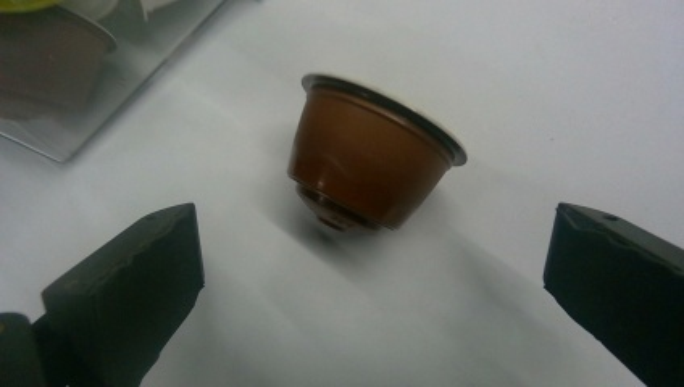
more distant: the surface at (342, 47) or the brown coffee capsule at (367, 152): The surface at (342, 47).
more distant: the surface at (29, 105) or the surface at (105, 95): The surface at (105, 95).
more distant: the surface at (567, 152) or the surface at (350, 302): The surface at (567, 152).
